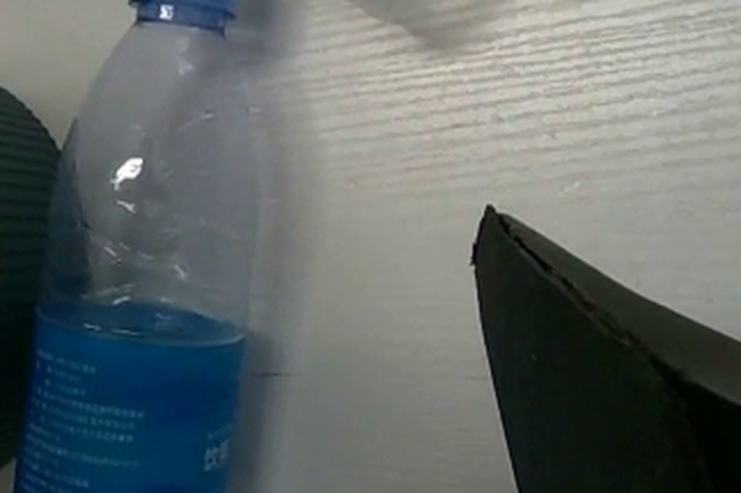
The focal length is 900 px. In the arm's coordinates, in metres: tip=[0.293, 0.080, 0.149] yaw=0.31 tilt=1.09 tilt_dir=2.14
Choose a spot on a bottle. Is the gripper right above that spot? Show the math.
Bottle: pixel (157, 200)
Going straight down, the gripper lands at: (447, 246)
Gap right in the image ≈ -0.072 m
Gap up in the image ≈ 0.012 m
Image right, in the arm's axes = (cos(yaw), sin(yaw)) = (cos(0.31), sin(0.31)) = (0.952, 0.305)
Image up, in the arm's axes = (-sin(yaw), cos(yaw)) = (-0.305, 0.952)
Move = gap right × image right + gap up × image up = -0.072 × (0.952, 0.305) + 0.012 × (-0.305, 0.952) = (-0.072, -0.011) m
Target = tip + move = (0.293, 0.080) + (-0.072, -0.011) = (0.221, 0.069) m
Length of the move = √((-0.072)² + (-0.011)²) = 0.073 m
Lined up (within 0.02 m)? 0.073 ≥ 0.02, so no
